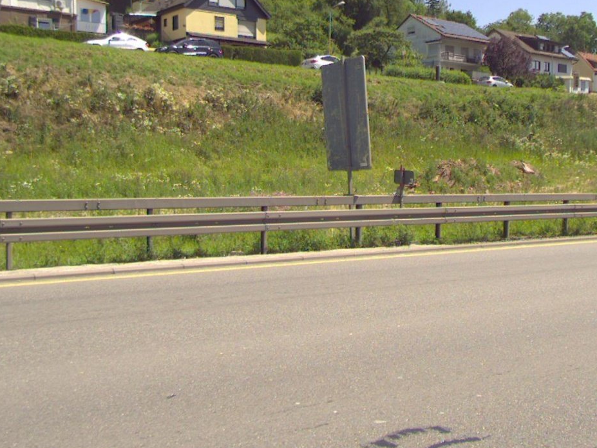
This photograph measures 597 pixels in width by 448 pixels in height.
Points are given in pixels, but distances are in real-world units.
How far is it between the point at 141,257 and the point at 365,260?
3370 mm

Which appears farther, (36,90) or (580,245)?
(36,90)

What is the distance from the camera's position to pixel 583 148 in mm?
42500

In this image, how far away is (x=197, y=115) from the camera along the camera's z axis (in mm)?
29314

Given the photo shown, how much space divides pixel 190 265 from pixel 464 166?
18.6 m

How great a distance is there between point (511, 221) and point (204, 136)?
1546 cm

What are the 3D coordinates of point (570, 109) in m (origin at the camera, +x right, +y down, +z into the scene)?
(20.34, -8.27, 47.13)

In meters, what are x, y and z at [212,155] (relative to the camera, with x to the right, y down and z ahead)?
(-3.62, -2.74, 26.30)

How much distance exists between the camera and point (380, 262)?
962 centimetres

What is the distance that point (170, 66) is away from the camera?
33263 mm

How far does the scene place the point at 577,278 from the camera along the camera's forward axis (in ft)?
28.7

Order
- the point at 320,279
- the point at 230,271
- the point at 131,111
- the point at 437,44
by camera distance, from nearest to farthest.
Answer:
the point at 320,279
the point at 230,271
the point at 131,111
the point at 437,44

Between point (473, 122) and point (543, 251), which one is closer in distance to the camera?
point (543, 251)

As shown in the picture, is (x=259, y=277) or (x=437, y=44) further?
(x=437, y=44)

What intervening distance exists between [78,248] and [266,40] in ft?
173

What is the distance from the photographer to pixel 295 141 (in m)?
30.8

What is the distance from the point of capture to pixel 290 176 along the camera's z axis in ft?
78.7

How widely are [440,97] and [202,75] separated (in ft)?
54.0

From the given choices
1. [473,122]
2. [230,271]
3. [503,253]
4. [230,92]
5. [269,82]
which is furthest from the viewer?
[473,122]

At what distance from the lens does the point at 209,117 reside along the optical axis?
29.8 m

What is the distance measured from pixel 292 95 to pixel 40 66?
1348 cm

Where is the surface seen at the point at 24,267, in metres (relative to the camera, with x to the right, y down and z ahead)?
(-3.62, 0.54, 8.40)

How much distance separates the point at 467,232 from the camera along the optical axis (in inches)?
522
